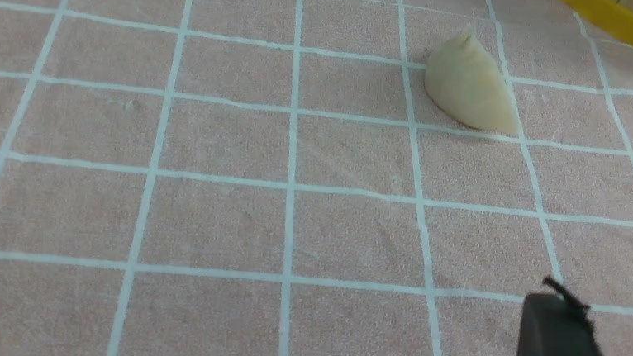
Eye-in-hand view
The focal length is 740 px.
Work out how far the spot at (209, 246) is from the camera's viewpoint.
Around 25.5cm.
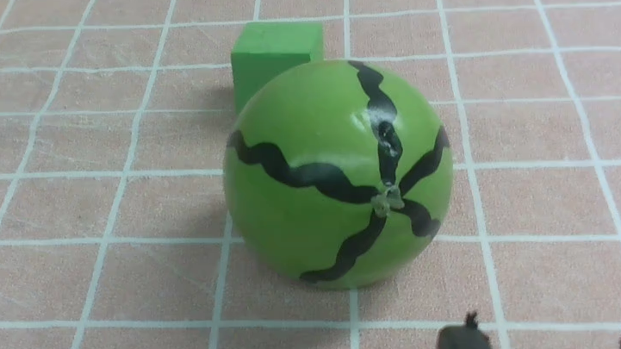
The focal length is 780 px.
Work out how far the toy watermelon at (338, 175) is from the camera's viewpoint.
Around 23.5cm.
